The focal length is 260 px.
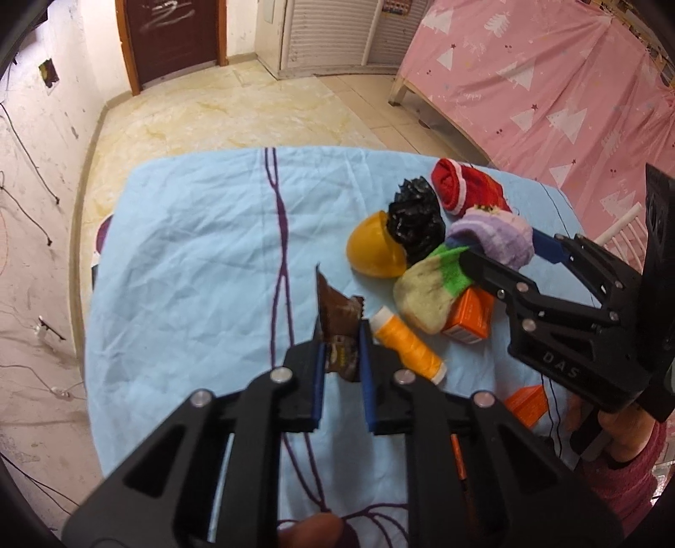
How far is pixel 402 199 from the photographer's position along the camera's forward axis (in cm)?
16.8

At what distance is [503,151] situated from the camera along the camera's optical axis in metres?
1.100

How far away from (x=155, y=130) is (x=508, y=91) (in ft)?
6.816

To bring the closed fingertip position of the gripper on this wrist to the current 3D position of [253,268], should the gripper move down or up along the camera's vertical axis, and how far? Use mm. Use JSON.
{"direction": "up", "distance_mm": 34}

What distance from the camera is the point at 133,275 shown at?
0.133 m

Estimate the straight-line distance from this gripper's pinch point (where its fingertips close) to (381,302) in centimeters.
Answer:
4.4

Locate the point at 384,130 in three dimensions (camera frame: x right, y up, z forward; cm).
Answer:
(27.3, 85.9, 146.7)

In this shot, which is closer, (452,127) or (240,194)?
(240,194)

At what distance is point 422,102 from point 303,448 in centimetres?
210.7

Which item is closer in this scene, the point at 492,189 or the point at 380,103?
the point at 492,189

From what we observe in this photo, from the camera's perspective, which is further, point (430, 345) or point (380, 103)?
point (380, 103)

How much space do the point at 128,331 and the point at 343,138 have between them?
1.456 m

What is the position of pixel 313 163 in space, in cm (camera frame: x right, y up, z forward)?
(-2.3, 8.5, 20.3)

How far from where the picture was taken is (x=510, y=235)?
14.5 cm

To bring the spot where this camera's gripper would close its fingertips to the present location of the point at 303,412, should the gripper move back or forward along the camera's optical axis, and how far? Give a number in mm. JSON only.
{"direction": "back", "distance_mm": 65}

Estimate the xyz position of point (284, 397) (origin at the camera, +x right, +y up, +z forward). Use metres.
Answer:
(-0.017, -0.040, 0.072)

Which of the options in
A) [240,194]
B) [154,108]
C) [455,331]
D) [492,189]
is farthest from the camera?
[154,108]

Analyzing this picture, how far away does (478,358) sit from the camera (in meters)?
0.159

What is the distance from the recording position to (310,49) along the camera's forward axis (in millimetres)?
1428

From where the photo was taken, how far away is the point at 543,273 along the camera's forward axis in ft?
0.694

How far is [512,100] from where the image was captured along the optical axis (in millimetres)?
933

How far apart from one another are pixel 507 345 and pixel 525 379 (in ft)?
0.119

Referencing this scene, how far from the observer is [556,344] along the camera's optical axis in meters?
0.080

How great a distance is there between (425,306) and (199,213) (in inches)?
6.35

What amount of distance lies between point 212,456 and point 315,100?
1865 mm

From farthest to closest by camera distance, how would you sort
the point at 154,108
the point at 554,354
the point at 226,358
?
the point at 154,108, the point at 226,358, the point at 554,354

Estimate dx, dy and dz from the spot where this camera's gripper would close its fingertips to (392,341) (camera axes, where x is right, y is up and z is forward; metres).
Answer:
(0.029, -0.008, 0.011)
